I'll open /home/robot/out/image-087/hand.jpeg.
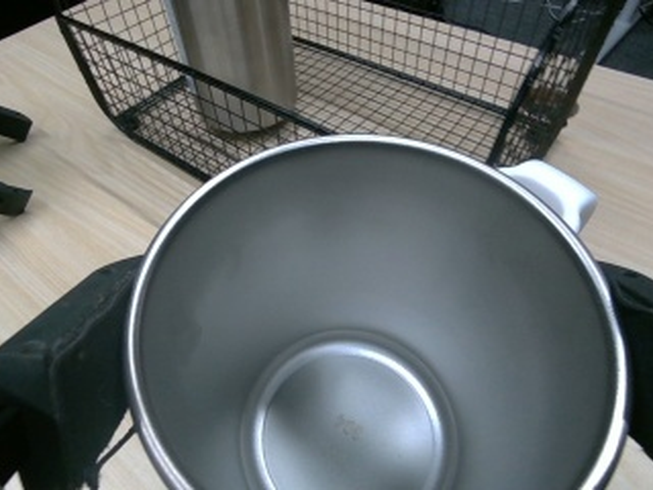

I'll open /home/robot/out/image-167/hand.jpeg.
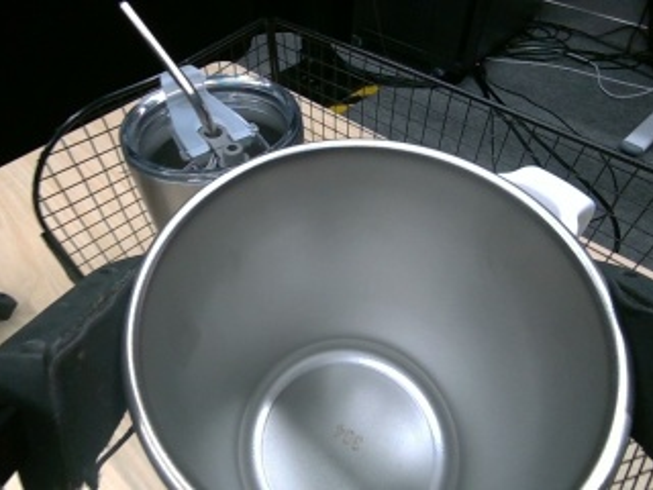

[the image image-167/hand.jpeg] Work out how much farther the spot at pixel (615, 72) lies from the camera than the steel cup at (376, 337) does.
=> 67.0 in.
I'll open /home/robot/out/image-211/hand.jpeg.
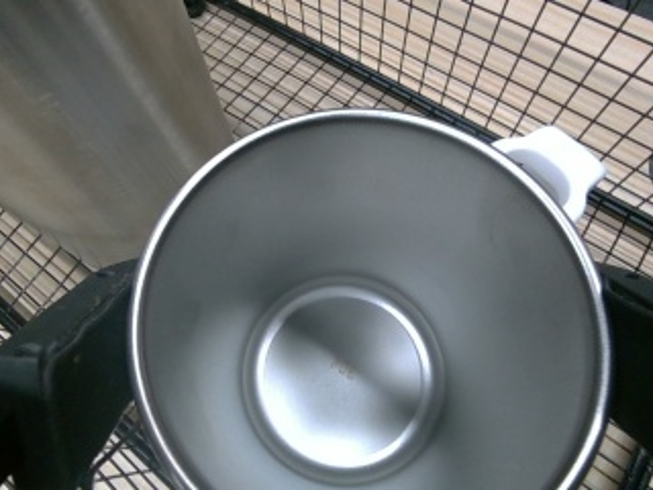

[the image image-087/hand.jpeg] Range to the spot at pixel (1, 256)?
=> 12.1 in.
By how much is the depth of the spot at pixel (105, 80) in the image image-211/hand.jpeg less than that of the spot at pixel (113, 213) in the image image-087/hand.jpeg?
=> 9.0 in.
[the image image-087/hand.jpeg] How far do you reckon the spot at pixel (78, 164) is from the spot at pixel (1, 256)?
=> 3.8 in.
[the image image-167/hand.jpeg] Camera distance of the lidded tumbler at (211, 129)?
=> 8.4 in.
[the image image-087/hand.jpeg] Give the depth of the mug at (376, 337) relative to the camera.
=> 4.5 in.
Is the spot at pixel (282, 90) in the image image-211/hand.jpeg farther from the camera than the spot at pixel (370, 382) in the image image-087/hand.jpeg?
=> Yes.
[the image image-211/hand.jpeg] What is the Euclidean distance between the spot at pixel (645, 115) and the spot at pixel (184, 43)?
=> 6.8 in.
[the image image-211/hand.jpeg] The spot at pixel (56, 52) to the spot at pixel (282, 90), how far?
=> 6.5 in.
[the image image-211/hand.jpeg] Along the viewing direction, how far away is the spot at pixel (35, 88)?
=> 3.7 in.
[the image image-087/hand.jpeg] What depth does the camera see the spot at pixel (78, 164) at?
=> 14.4 in.
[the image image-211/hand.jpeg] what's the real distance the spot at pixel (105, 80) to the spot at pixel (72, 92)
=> 0.3 in.
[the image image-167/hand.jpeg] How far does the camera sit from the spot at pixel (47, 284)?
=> 14.4 in.
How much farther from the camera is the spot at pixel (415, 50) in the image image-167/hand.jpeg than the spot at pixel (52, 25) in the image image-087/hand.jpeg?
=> 49.0 in.
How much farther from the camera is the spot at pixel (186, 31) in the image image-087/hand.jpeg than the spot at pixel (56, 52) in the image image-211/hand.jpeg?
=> 8.1 in.
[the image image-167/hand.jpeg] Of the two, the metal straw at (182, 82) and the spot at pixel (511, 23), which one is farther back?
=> The spot at pixel (511, 23).
